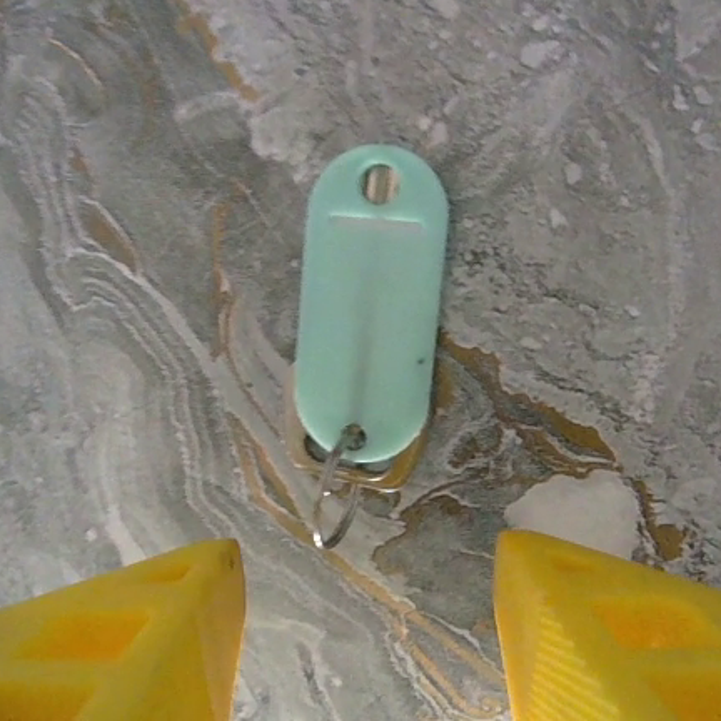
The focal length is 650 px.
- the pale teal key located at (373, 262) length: 5.0 cm.
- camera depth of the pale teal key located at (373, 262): 10.0 cm.
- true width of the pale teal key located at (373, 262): 2.1 cm.
